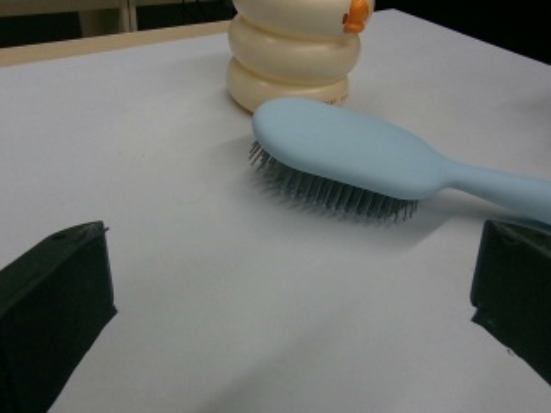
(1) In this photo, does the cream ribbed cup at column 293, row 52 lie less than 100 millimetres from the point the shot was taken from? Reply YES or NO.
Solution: NO
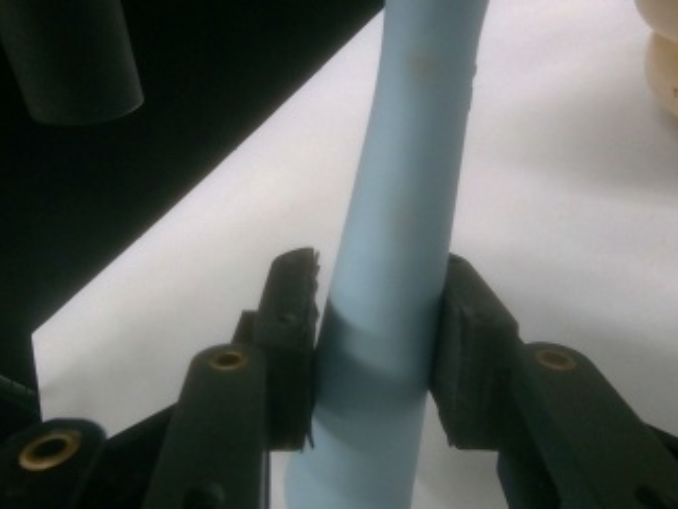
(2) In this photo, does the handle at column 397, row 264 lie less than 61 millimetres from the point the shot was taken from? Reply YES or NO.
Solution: NO
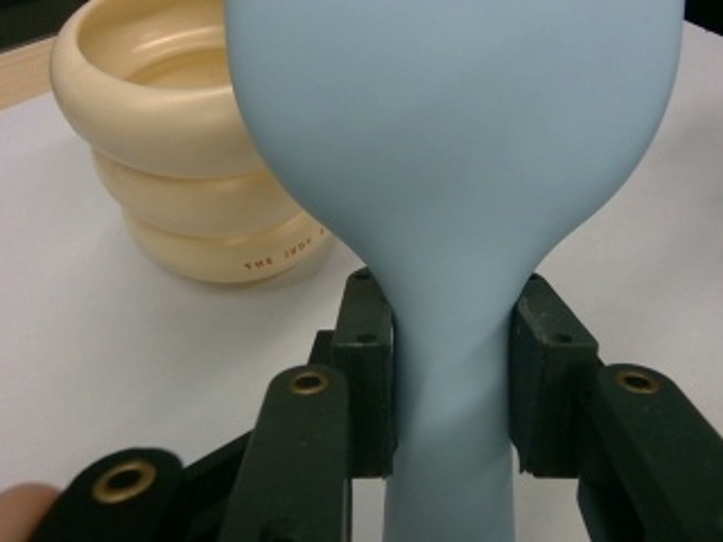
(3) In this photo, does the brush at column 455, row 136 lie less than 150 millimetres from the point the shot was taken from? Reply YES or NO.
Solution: YES
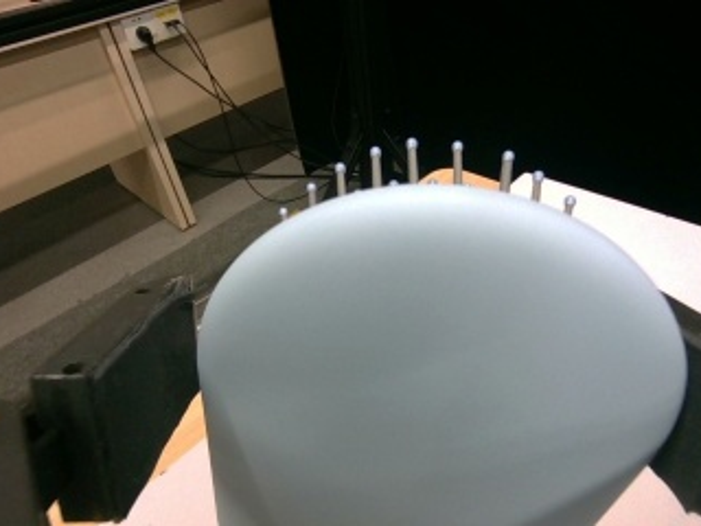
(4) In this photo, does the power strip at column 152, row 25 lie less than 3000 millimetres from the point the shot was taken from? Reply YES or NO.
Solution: YES
